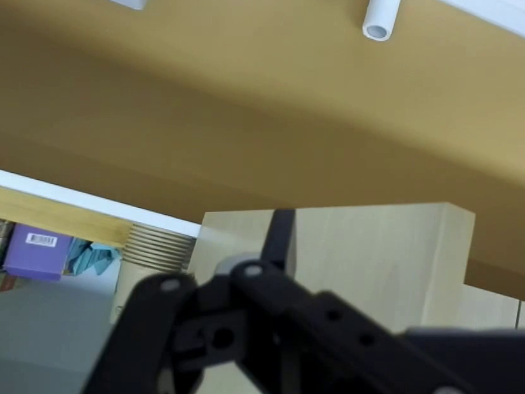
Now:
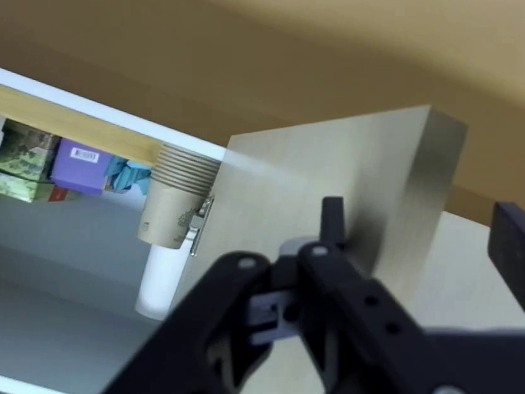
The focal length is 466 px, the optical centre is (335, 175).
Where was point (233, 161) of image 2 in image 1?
[209, 237]
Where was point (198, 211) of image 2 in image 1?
hidden
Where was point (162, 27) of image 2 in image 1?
[112, 105]
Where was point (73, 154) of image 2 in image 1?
[29, 240]
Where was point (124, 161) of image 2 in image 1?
[87, 243]
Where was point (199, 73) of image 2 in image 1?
[152, 148]
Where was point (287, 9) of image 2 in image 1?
[236, 84]
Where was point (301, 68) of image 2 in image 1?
[253, 138]
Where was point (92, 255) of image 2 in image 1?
[42, 345]
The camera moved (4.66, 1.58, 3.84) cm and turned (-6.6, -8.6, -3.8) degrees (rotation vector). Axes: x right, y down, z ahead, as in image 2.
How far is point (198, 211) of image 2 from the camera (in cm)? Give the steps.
In image 1: hidden, so can't triangulate
Depth ≈ 55.1 cm
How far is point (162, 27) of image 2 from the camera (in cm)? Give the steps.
In image 1: (112, 105)
Lens distortion: small
With the camera's turn undone = (112, 105) rotated by (6.6, 8.6, 3.8) degrees = (195, 42)
Parallax in x = 195 − 162 = 33 px
Pixels from centre = 195 − 335 = -140 px
Depth = (focal length × move right − pixels from centre × move ahead) ÷ parallax = (466 × 4.66 − (-140) × 3.84) ÷ 33 = (2171.56 − (-537.6)) ÷ 33 = 2709.16 ÷ 33 = 82.1 cm
